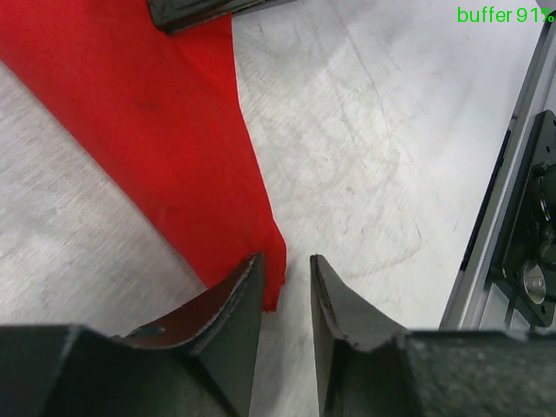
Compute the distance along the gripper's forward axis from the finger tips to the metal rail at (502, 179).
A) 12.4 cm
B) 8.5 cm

A)

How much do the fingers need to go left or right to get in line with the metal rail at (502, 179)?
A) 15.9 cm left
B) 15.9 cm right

B)

